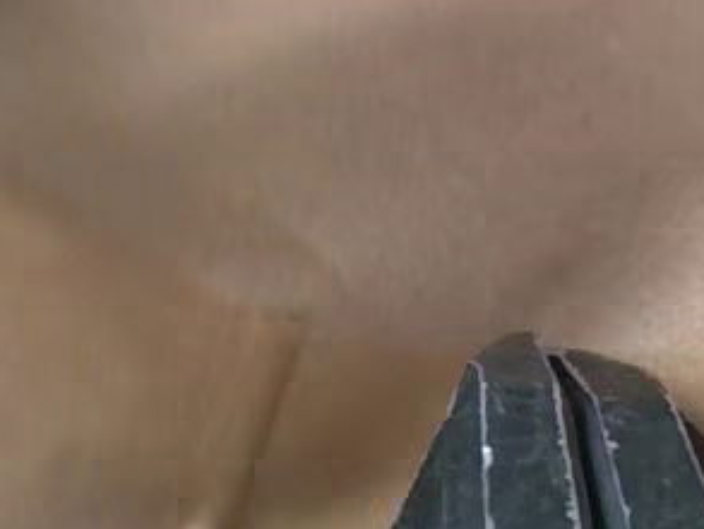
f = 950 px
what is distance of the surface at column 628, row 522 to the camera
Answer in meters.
0.066
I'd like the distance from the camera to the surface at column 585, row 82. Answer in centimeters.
11.4
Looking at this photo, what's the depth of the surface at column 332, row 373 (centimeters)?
11.6
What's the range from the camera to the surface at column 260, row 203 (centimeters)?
11.5
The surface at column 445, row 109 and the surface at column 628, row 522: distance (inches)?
2.4
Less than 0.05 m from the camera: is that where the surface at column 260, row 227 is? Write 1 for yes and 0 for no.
0
